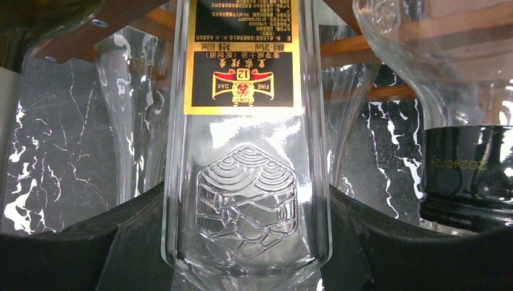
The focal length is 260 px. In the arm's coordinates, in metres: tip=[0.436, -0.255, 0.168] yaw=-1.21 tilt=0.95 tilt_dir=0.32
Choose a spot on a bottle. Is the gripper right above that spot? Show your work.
Bottle: pixel (246, 227)
Going straight down, the gripper lands at: (247, 179)
Offset right in the picture ≈ -0.002 m
Offset up in the picture ≈ -0.015 m
Picture right, in the arm's axes = (cos(yaw), sin(yaw)) = (cos(-1.21), sin(-1.21)) = (0.353, -0.936)
Picture up, in the arm's axes = (-sin(yaw), cos(yaw)) = (0.936, 0.353)
Move = offset right · picture right + offset up · picture up = -0.002 · (0.353, -0.936) + (-0.015) · (0.936, 0.353) = (-0.015, -0.003) m
Target = tip + move = (0.436, -0.255) + (-0.015, -0.003) = (0.421, -0.258) m
Distance to move = √((-0.015)² + (-0.003)²) = 0.015 m
Lined up (within 0.02 m)? 0.015 < 0.02, so yes
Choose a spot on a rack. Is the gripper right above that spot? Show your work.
Rack: pixel (136, 13)
Going straight down, the gripper lands at: (247, 179)
Offset right in the picture ≈ -0.054 m
Offset up in the picture ≈ 0.079 m
Picture right, in the arm's axes = (cos(yaw), sin(yaw)) = (cos(-1.21), sin(-1.21)) = (0.353, -0.936)
Picture up, in the arm's axes = (-sin(yaw), cos(yaw)) = (0.936, 0.353)
Move = offset right · picture right + offset up · picture up = -0.054 · (0.353, -0.936) + 0.079 · (0.936, 0.353) = (0.055, 0.078) m
Target = tip + move = (0.436, -0.255) + (0.055, 0.078) = (0.491, -0.177) m
Distance to move = √(0.055² + 0.078²) = 0.095 m
Lined up (within 0.02 m)? 0.095 ≥ 0.02, so no
